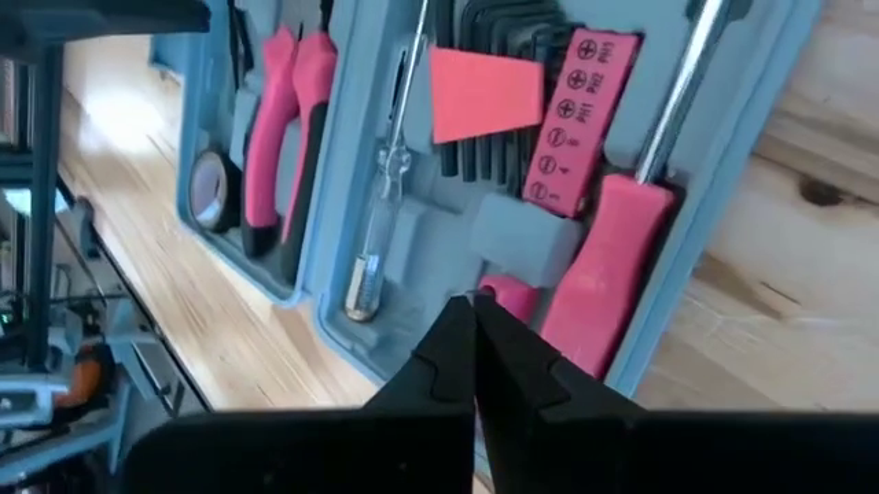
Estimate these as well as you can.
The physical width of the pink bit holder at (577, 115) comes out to 1.7 centimetres.
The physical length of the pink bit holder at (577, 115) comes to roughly 4.8 centimetres.
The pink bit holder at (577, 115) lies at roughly 11.9 centimetres from the camera.
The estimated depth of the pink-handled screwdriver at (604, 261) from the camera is 11.3 centimetres.
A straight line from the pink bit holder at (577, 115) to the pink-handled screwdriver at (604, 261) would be 4.0 centimetres long.
